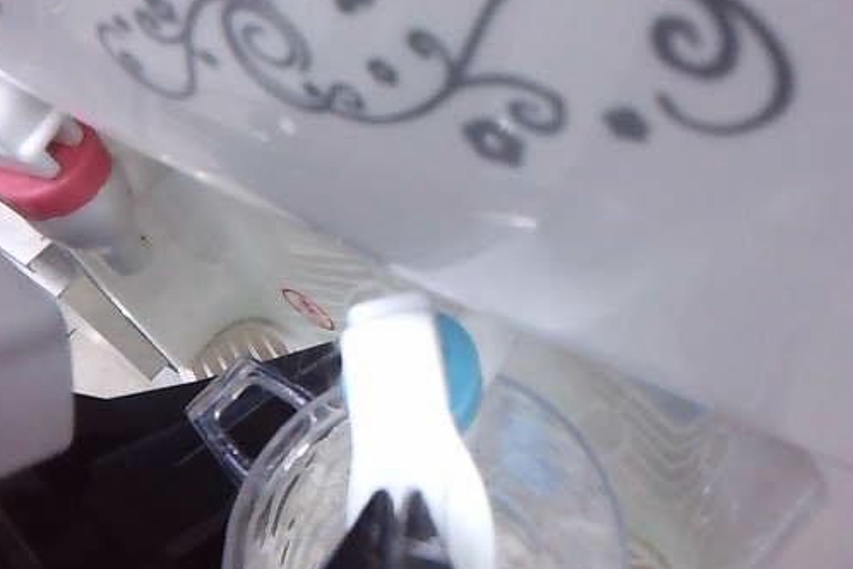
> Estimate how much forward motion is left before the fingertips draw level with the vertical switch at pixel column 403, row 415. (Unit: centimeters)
1.3 centimetres
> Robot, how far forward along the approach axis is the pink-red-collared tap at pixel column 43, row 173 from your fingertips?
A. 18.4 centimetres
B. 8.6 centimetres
B
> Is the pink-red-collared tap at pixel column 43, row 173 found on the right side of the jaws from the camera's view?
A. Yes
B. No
B
